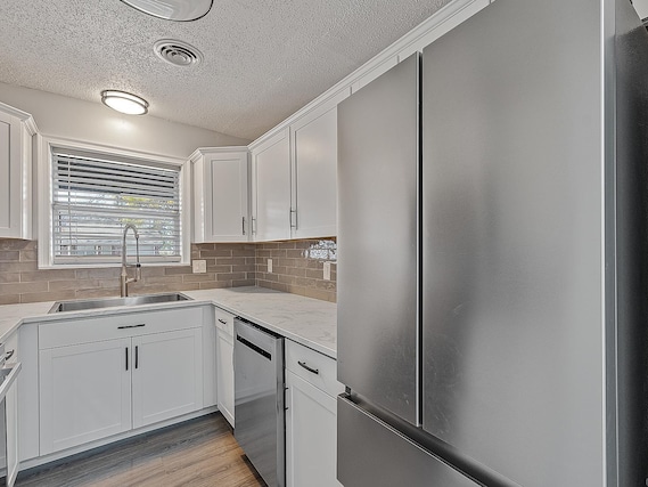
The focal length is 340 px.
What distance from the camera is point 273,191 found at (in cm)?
246

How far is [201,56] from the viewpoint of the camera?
1925 millimetres

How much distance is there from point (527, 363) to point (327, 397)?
0.89 meters

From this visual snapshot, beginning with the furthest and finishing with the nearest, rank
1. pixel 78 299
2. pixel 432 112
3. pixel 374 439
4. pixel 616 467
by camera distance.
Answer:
pixel 78 299 → pixel 374 439 → pixel 432 112 → pixel 616 467

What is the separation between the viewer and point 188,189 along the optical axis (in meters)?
3.05

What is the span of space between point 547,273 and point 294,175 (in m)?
1.80

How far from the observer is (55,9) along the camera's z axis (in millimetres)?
1562

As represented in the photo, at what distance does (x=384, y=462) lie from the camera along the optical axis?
2.98 feet

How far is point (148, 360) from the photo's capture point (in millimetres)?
2247

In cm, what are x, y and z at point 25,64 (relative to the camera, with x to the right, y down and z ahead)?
(-178, -107, 203)

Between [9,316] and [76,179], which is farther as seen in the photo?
[76,179]

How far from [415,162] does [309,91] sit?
6.02 ft

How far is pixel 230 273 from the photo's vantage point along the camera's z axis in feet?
10.7

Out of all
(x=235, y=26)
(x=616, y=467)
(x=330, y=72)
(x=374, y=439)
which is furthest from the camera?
(x=330, y=72)

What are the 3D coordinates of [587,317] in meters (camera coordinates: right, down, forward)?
(0.40, 0.11, 0.51)

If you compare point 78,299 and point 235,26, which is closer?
point 235,26

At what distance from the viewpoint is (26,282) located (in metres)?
2.35

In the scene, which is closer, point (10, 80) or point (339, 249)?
point (339, 249)

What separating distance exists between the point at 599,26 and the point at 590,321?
439mm

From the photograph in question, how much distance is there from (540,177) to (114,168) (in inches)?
121

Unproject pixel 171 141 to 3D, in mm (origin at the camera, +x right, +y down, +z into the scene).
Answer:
(-1328, -883, 2950)

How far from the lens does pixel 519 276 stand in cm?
60

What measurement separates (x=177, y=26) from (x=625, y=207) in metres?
1.93
